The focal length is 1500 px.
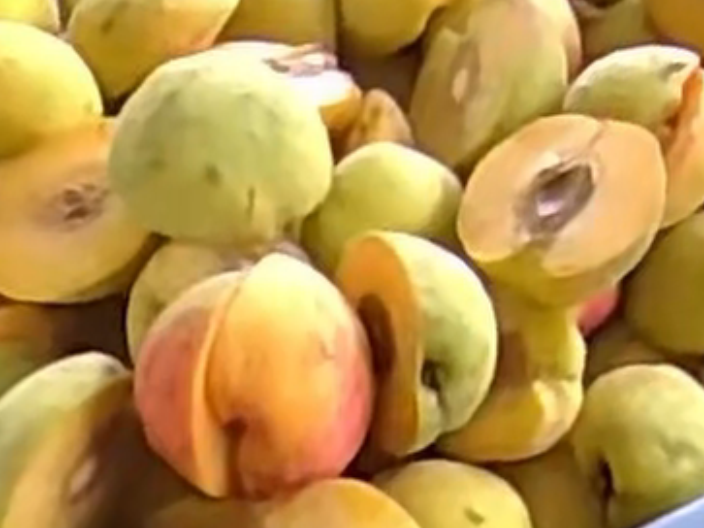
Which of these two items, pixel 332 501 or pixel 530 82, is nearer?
pixel 332 501

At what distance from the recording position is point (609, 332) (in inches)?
18.95

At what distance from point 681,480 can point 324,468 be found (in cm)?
10.1

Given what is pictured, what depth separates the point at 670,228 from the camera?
47.0 centimetres

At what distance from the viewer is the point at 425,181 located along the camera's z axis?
1.499 ft

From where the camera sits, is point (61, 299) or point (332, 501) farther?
point (61, 299)

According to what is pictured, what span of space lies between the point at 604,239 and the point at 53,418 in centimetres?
15.8

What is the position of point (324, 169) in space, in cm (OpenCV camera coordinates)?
(-0.8, -2.8, 45.3)

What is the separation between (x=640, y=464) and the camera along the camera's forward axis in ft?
1.359

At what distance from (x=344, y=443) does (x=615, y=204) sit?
0.106 meters

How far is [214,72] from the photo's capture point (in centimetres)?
43.9

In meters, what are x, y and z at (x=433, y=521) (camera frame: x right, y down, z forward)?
(0.022, 0.071, 0.408)

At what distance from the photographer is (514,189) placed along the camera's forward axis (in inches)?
17.50

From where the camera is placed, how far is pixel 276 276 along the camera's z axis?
0.400m

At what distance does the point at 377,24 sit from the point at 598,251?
159 mm

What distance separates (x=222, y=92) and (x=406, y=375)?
9.8 centimetres

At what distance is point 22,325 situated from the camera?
0.453m

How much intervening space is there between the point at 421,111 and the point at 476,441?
131 mm

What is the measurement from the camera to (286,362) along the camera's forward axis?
387 millimetres

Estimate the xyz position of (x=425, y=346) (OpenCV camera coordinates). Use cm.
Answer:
(2.0, 2.2, 40.0)
